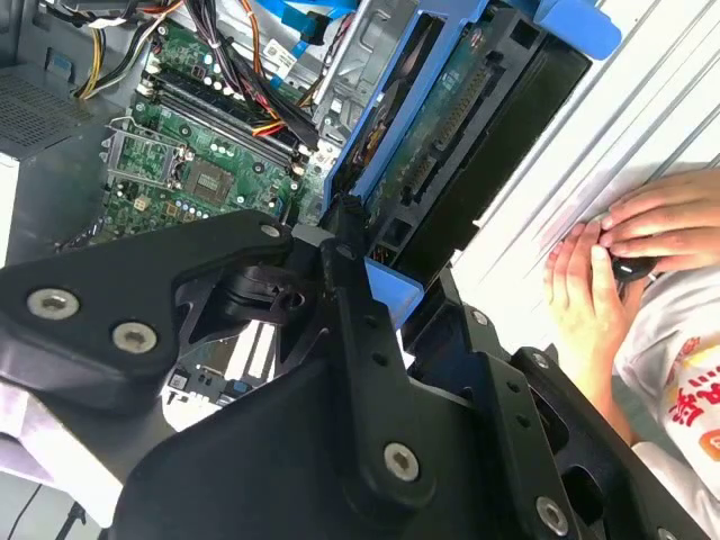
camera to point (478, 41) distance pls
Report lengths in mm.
109 millimeters
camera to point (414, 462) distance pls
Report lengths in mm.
65 millimeters
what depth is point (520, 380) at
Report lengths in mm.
93 millimeters
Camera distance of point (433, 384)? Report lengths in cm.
11.7 centimeters
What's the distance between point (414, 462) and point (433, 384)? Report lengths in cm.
5.3 centimeters
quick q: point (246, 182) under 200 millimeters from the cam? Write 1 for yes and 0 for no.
0
